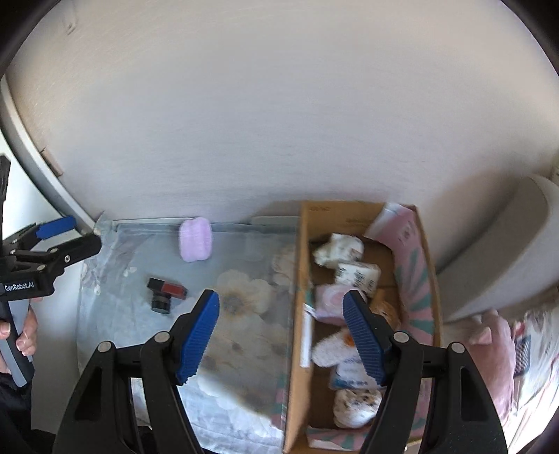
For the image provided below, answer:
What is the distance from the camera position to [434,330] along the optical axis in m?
0.182

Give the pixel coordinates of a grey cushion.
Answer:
(506, 251)

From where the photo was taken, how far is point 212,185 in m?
0.311

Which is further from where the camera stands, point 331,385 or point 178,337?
point 331,385

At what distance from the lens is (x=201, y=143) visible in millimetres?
248

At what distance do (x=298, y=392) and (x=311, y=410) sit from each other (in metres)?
0.085

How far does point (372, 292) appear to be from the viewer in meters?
0.297

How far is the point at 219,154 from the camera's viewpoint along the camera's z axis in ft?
0.864

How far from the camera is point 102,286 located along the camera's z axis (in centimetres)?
34.3

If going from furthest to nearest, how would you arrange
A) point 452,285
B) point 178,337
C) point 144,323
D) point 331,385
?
point 452,285 → point 144,323 → point 331,385 → point 178,337

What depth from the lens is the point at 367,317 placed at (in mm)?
87

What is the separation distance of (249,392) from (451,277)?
0.527 m

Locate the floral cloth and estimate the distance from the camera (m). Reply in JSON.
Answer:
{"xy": [227, 314], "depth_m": 0.304}

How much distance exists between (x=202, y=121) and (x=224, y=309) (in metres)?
0.268

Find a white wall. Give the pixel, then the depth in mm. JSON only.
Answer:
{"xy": [279, 122], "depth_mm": 222}

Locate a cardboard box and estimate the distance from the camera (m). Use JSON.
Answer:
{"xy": [300, 265], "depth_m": 0.250}

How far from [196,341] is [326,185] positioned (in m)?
0.268

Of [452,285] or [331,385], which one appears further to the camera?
[452,285]

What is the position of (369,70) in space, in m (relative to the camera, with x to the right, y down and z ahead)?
(0.092, -0.167, 0.156)

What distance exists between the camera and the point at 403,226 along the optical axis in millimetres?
296

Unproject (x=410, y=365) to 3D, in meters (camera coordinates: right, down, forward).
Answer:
(0.047, 0.047, 0.056)
